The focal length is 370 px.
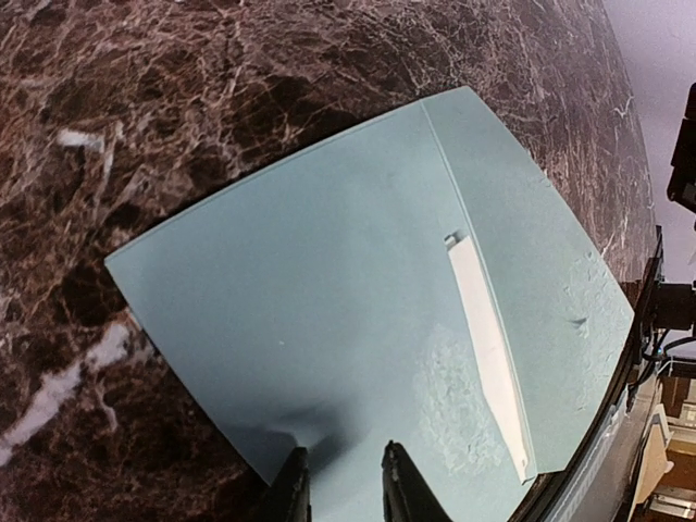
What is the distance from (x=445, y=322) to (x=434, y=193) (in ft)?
0.145

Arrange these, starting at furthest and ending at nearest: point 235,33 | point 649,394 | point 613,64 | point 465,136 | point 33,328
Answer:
point 649,394 → point 613,64 → point 465,136 → point 235,33 → point 33,328

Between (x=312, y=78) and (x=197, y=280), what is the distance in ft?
0.209

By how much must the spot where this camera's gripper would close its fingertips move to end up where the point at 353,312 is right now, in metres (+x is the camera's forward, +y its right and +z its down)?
(0.011, 0.002, -0.040)

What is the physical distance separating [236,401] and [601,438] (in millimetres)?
365

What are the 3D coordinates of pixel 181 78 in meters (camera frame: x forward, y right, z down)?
(0.077, -0.038, -0.044)

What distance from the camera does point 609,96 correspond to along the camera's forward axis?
11.54 inches

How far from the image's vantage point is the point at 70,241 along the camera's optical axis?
65 mm

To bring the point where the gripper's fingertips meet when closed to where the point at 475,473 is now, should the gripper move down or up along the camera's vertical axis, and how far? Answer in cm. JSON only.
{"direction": "down", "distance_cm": 4.0}

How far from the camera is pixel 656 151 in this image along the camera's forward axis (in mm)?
436

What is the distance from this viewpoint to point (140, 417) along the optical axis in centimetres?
7.3

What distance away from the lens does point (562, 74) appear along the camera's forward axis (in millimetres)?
210

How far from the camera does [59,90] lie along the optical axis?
6.1 centimetres

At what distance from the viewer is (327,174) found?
0.100m

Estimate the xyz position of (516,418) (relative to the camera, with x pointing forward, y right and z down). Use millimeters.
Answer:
(154, 84, 74)

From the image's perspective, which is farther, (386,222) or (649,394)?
(649,394)

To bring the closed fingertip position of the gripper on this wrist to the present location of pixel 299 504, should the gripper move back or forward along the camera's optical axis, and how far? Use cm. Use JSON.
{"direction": "back", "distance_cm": 2.1}

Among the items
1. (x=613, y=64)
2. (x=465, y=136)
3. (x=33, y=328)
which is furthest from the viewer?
(x=613, y=64)

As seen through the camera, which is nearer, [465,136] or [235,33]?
[235,33]

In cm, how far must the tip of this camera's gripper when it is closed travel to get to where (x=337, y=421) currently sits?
1.2

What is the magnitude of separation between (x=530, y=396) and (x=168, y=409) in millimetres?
148

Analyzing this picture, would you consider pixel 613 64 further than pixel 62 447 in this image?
Yes

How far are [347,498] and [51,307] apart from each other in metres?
0.100

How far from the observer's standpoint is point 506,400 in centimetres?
14.7

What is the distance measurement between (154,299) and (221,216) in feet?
0.080

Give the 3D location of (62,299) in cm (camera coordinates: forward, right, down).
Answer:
(6.4, -5.8, 0.8)

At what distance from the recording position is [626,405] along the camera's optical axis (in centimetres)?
34.1
